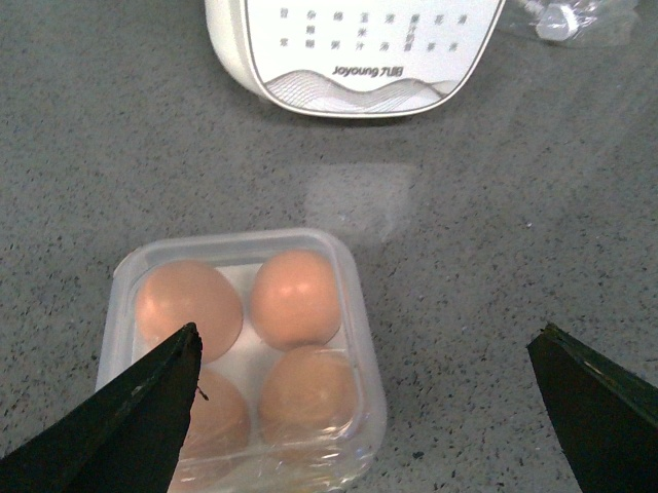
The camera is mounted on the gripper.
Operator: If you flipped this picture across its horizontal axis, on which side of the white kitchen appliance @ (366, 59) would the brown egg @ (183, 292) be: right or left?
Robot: Left.
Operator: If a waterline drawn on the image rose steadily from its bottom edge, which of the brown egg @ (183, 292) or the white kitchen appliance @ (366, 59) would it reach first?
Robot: The brown egg.
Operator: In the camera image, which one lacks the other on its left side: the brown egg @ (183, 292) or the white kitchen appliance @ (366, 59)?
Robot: The brown egg.
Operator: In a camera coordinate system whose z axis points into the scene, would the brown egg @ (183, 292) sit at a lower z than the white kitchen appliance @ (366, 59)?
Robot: Yes.
